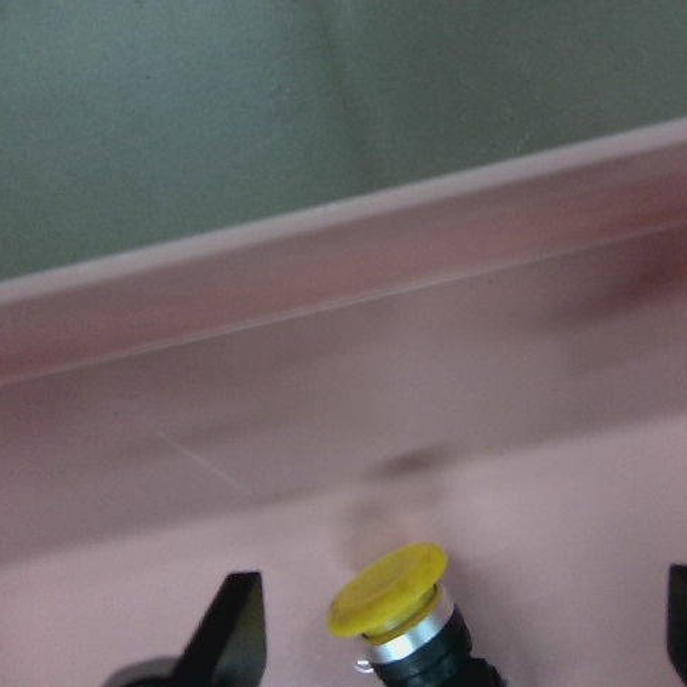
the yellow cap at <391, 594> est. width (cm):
3.7
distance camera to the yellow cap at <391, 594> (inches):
7.1
